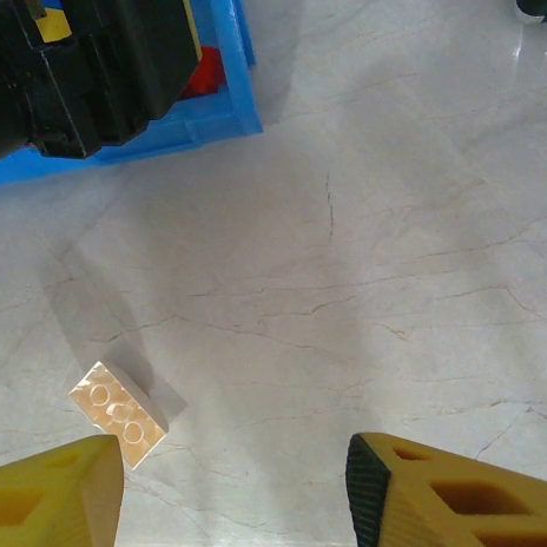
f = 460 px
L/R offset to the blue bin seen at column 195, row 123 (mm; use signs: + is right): -21
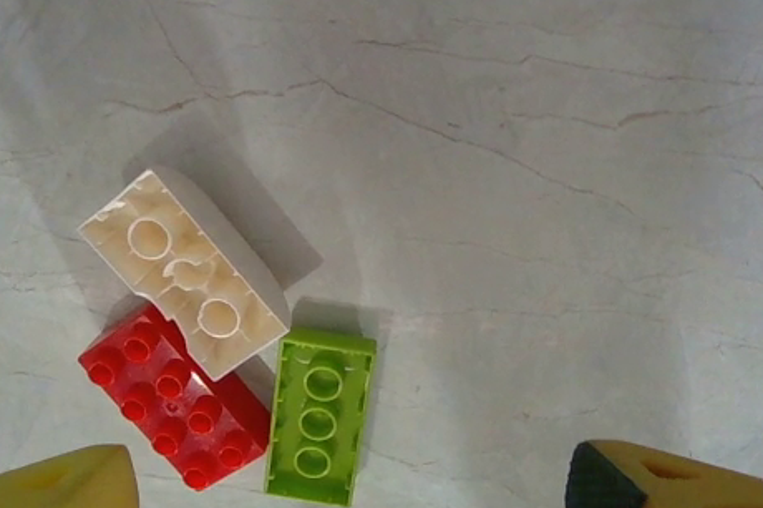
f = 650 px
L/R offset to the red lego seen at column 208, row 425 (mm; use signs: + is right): -46
